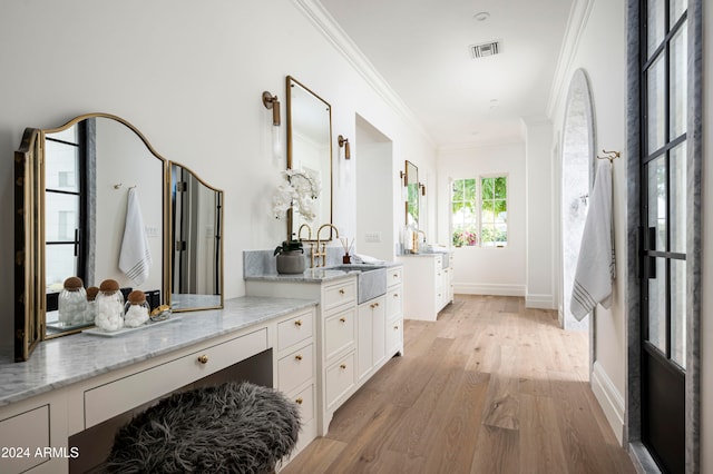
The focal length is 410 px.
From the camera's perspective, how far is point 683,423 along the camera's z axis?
150cm

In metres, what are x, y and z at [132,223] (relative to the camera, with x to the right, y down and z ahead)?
(-0.90, -0.06, 1.64)

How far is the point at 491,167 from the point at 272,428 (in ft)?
23.2

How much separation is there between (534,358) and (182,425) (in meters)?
3.21

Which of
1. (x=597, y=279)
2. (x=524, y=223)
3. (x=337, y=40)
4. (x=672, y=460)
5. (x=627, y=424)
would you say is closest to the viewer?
(x=672, y=460)

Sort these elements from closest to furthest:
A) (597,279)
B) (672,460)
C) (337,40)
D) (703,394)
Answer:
(703,394)
(672,460)
(597,279)
(337,40)

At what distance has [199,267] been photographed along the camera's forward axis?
198cm

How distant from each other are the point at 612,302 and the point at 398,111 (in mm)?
3537

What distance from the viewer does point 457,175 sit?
303 inches

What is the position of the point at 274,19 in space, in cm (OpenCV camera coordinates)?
(-53, -141, 264)

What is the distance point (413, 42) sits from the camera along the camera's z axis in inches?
141

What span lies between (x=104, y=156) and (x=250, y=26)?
1333 mm

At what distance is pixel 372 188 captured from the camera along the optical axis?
4973 mm

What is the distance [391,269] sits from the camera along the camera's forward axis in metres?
3.43

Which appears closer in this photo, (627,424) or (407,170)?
(627,424)

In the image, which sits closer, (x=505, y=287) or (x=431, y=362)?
(x=431, y=362)

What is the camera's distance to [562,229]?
15.5 ft

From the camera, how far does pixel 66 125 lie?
4.52ft

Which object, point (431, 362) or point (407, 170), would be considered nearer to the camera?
point (431, 362)

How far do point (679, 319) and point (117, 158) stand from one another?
224 cm

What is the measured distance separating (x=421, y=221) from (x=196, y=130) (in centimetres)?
467

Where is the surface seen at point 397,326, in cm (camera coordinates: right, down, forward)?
(35, 78, 357)

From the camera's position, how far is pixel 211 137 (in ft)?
6.90
